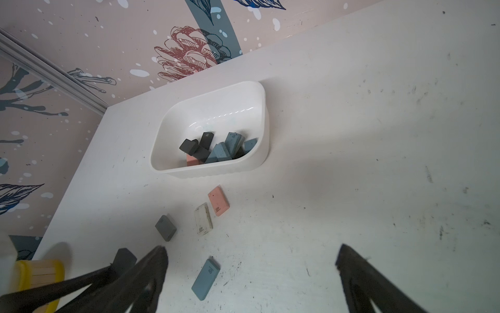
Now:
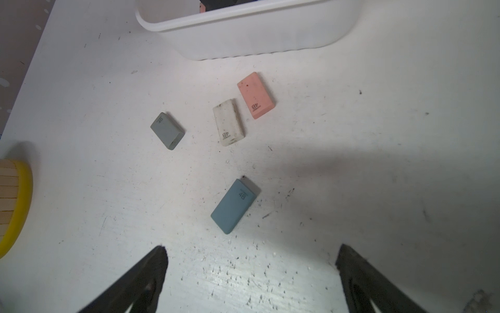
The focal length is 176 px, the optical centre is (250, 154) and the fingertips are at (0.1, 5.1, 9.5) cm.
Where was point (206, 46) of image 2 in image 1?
[189, 175]
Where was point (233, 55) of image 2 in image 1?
[206, 175]
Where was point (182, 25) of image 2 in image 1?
[174, 172]
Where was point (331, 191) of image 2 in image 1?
[261, 261]
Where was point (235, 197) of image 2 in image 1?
[206, 272]
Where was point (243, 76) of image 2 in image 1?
[211, 188]
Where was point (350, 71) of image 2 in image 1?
[267, 183]
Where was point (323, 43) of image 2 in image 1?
[252, 169]
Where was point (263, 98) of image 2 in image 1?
[222, 204]
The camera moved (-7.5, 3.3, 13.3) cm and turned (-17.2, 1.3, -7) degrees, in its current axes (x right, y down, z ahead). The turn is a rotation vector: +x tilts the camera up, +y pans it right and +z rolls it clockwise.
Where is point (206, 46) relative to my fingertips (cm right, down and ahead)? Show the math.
Match in image 1: (189, 175)
Lens distortion: small, but non-square pixels can throw off triangulation
Depth by eye ~ 19.9 cm
Right of the camera ~ -5.0 cm
Down from the camera ~ -11.4 cm
Offset = (right, down, depth) - fingertips = (-5.0, -11.4, 19.9) - (0.1, 5.1, 9.5) = (-5.1, -16.5, 10.4) cm
Is that point where the fingertips would close? no
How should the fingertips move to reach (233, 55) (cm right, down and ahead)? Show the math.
Match in image 1: (206, 175)
Lens distortion: small, but non-square pixels can throw off triangulation
Depth by eye ~ 21.2 cm
Right of the camera ~ -2.0 cm
Down from the camera ~ -11.2 cm
Offset = (right, down, depth) - fingertips = (-2.0, -11.2, 21.2) - (0.1, 5.1, 9.5) = (-2.1, -16.3, 11.7) cm
Is that point where the fingertips would close? no
